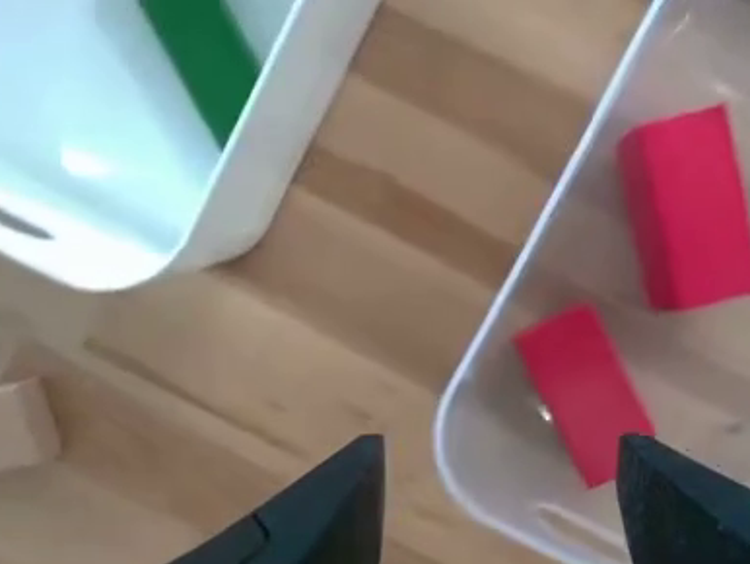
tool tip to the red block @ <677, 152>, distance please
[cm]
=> Approx. 13.4cm
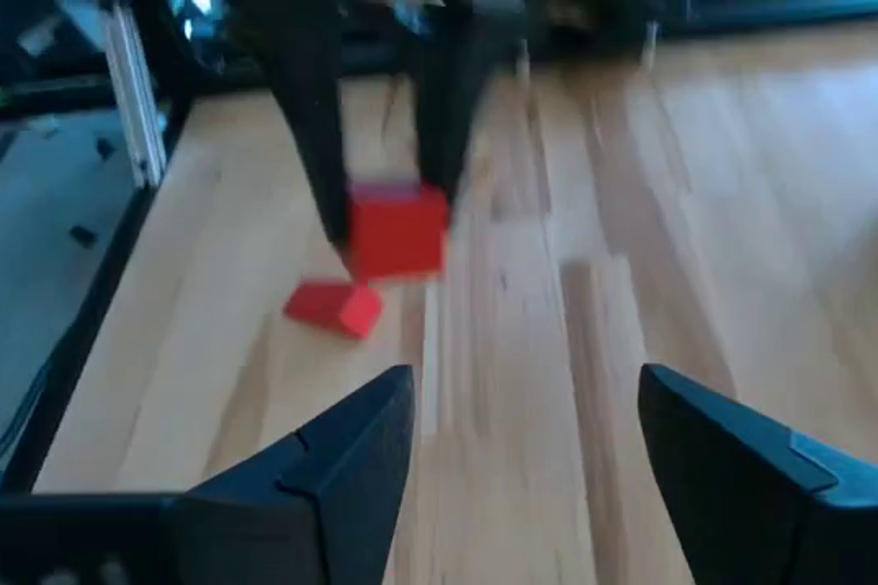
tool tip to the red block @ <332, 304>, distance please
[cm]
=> Approx. 23.9cm
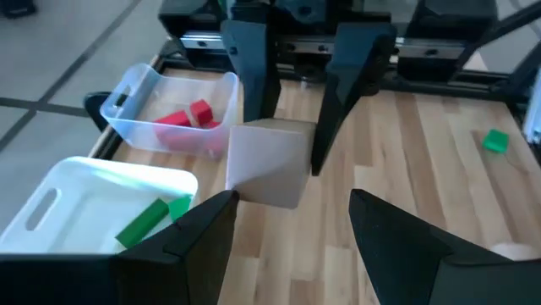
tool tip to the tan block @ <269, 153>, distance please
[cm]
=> Approx. 2.3cm
